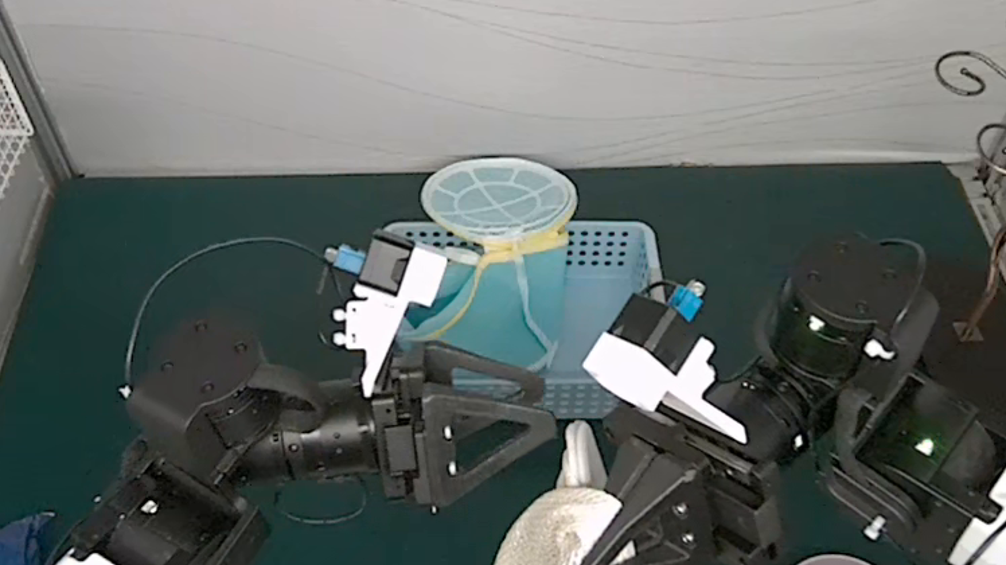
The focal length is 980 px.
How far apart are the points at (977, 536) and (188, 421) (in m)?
0.39
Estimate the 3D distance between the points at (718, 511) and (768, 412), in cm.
6.0
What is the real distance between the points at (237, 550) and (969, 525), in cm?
37.7
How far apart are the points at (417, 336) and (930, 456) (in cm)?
56.4
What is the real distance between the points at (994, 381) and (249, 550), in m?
0.81
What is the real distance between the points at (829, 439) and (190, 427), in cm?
33.8
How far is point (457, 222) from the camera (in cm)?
105.9
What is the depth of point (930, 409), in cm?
52.6
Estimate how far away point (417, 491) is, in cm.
54.1
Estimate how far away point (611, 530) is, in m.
0.49
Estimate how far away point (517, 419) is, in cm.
55.3
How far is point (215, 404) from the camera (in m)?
0.50
